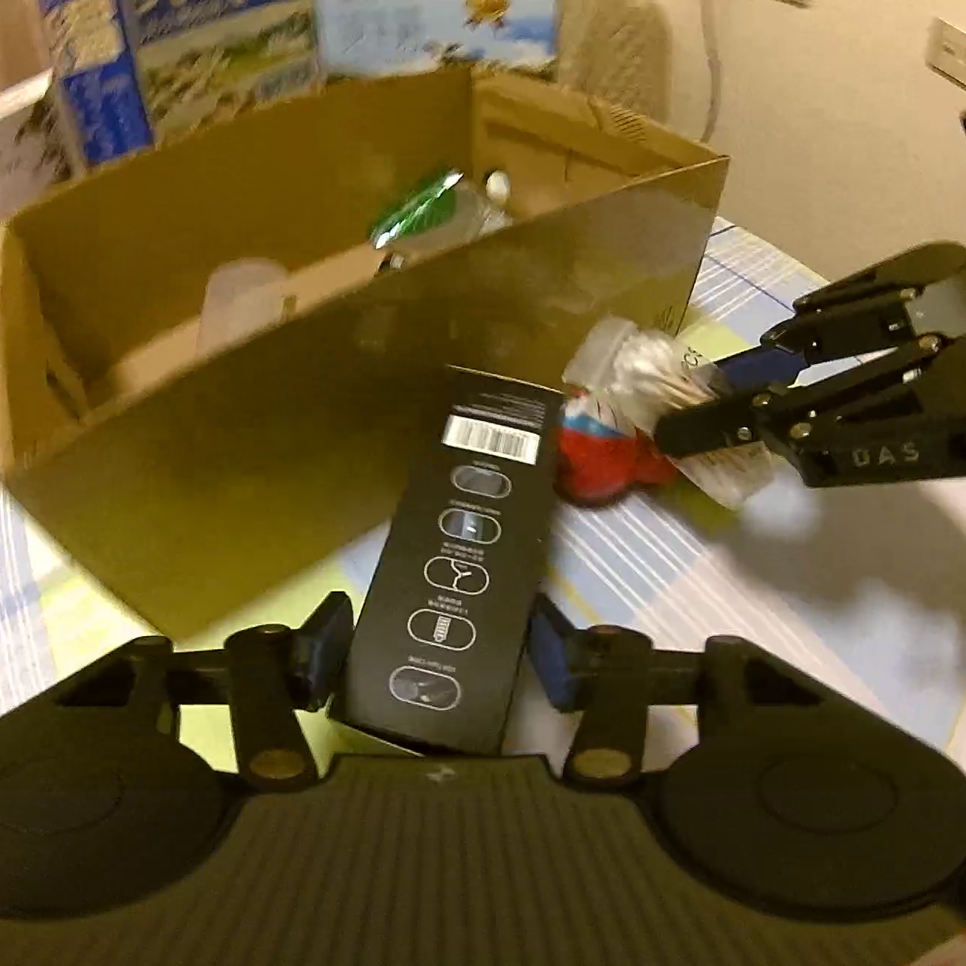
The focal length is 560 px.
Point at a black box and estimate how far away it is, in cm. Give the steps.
Location: (464, 565)
Opposite edges: (385, 544), (540, 583)
Size in the image = sqrt((540 - 385)**2 + (583 - 544)**2) = 160 px
True size ~ 4.2 cm
Distance = focal length * true size / size in the image = 560 * 4.2 / 160 = 14.7 cm
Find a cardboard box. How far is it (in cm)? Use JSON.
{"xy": [322, 417], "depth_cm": 17.5}
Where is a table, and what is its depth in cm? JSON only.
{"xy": [791, 595], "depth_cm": 21.7}
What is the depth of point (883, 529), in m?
0.23
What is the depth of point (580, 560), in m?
0.23
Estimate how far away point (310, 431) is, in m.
0.17
